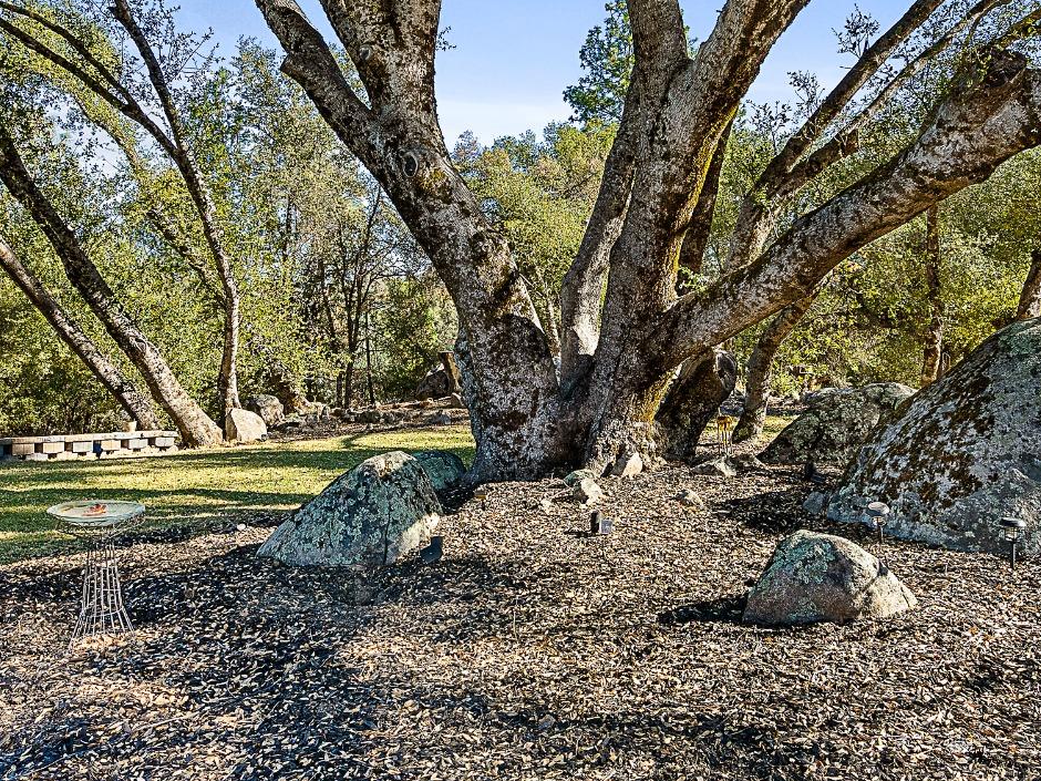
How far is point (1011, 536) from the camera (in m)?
4.738
